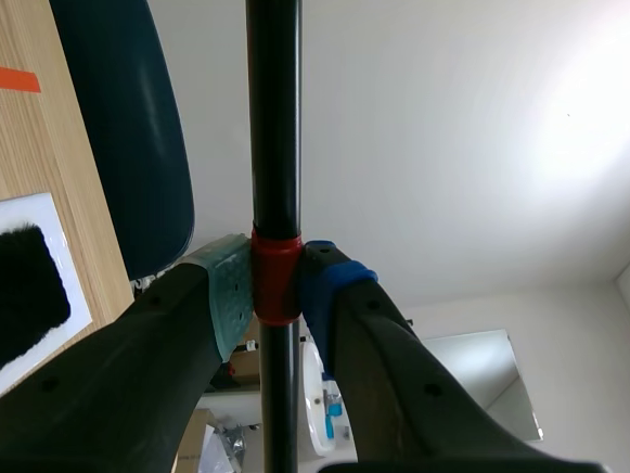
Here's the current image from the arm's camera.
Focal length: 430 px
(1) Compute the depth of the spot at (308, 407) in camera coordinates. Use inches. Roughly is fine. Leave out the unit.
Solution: 81
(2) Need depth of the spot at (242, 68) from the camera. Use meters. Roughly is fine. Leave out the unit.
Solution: 1.32
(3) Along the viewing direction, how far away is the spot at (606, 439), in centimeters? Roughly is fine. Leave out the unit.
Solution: 212
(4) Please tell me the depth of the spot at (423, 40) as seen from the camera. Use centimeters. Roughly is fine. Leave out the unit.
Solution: 128
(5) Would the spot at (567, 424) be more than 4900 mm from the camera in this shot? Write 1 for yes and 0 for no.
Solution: 0
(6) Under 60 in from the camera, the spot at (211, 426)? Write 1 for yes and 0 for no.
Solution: 0
